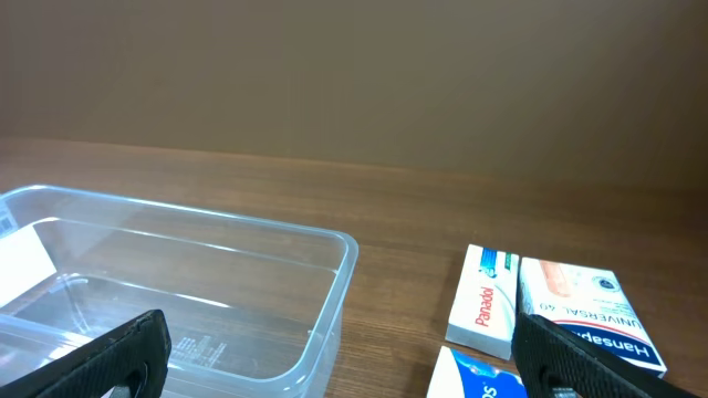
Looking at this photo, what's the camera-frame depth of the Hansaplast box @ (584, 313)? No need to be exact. About 28 centimetres.
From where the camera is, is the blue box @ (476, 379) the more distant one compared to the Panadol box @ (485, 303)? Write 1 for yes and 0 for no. 0
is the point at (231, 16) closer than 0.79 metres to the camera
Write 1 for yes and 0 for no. 1
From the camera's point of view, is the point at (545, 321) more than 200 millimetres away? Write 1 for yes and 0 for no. 0
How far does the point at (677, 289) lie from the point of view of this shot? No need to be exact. About 36 centimetres.
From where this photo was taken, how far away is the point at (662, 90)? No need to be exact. About 50 centimetres.
